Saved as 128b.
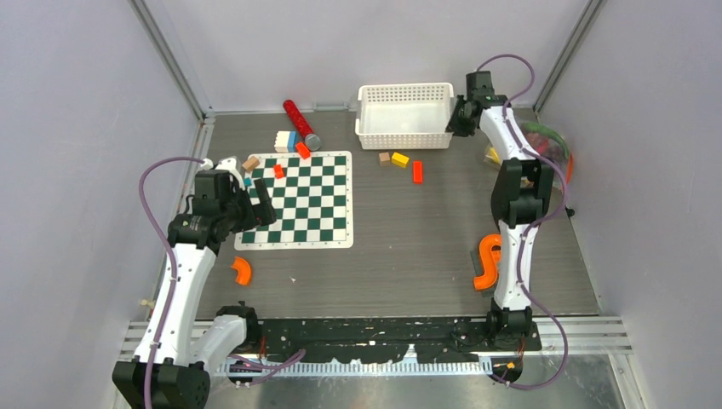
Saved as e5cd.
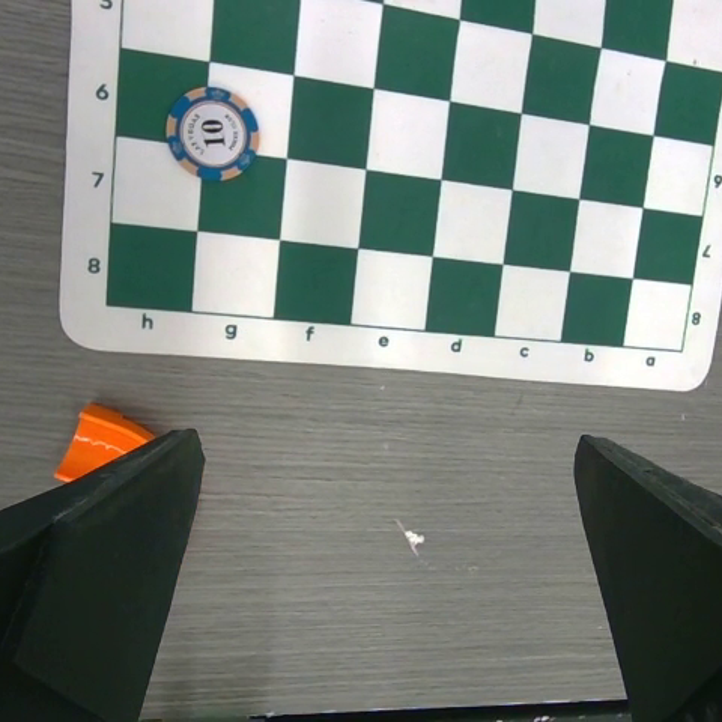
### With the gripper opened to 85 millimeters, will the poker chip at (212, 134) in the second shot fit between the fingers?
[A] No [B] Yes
[B]

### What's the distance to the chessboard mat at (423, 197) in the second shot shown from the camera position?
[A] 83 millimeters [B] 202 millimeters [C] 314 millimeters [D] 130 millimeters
[C]

